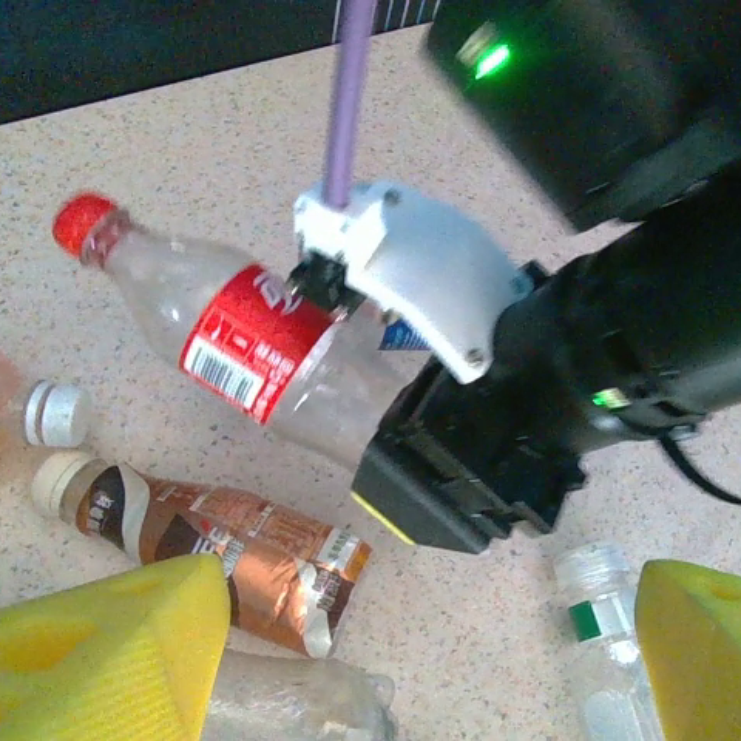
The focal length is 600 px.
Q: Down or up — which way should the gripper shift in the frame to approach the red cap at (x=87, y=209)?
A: up
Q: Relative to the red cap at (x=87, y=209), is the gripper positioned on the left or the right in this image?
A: right
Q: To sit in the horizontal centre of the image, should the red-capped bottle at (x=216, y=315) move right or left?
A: right
